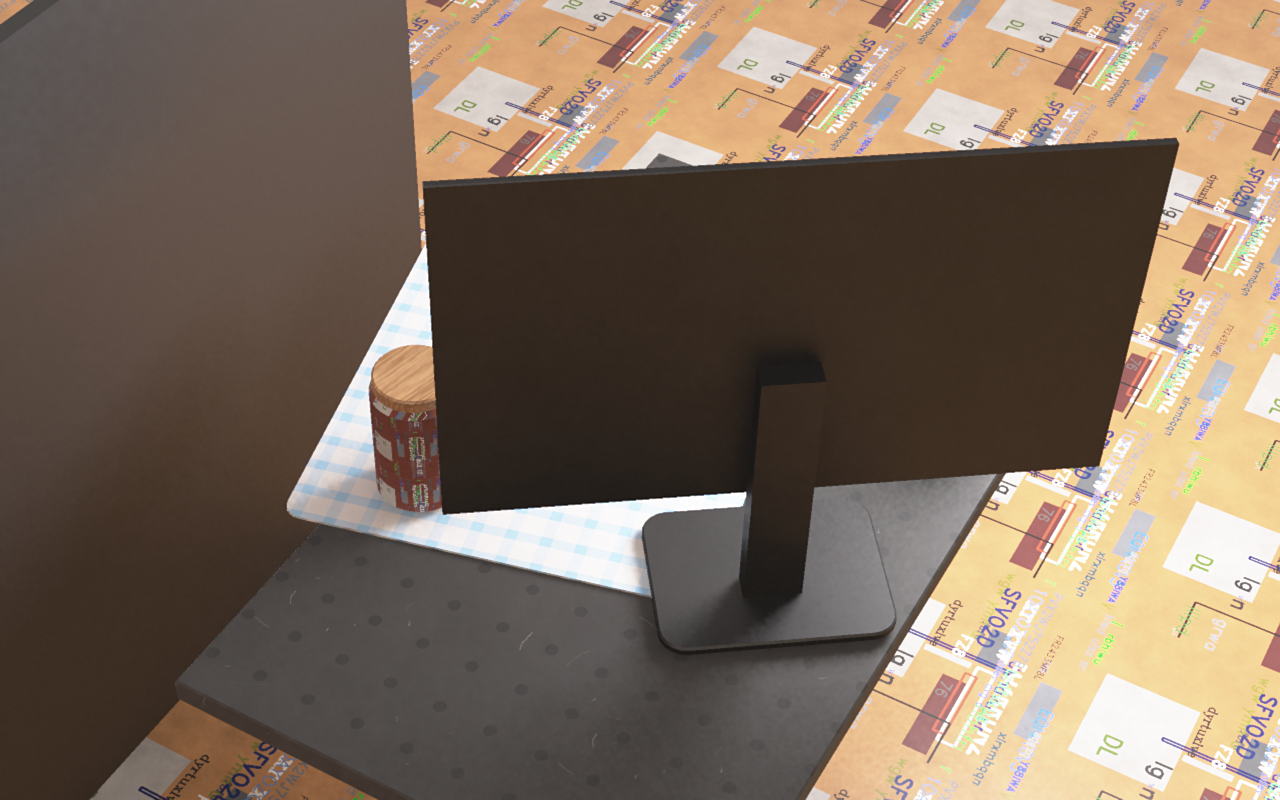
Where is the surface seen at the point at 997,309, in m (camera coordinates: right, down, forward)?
(0.298, -0.075, 1.796)

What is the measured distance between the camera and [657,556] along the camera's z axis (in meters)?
2.011

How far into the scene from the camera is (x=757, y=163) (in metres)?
1.662

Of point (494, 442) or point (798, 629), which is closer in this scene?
point (494, 442)

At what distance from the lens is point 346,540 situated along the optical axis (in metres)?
2.033

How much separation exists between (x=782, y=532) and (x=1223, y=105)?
1.981 metres

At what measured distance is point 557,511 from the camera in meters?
2.062

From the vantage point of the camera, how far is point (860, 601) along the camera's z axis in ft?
6.487

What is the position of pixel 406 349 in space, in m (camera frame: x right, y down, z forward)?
(-0.217, -0.047, 2.002)

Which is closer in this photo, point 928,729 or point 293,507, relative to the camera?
point 293,507

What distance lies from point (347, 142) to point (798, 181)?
0.990 m

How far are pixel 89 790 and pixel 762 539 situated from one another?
3.425ft

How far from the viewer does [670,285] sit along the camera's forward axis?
5.685 ft

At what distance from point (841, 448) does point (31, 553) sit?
905 millimetres

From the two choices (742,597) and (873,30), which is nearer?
(742,597)

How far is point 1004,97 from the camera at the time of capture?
3.604 metres

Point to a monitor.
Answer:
[782,353]

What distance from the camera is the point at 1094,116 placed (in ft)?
11.721
